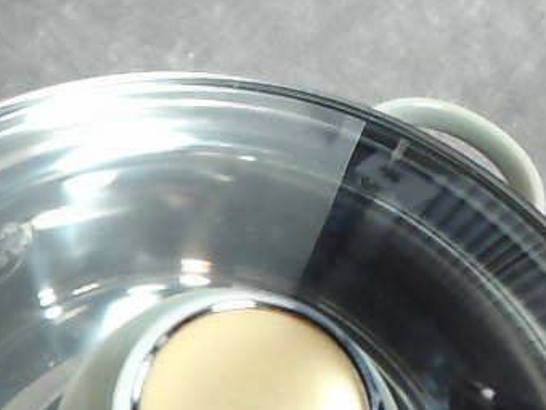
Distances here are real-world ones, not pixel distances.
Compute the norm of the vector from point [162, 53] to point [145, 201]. Approx. 8.0 inches.
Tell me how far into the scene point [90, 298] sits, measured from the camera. Approx. 9.0 inches.
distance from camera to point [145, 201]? Approx. 8.9 inches.
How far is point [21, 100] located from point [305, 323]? Approx. 4.8 inches.
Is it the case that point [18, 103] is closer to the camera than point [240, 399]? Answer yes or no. No.
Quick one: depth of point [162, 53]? Approx. 16.1 inches.
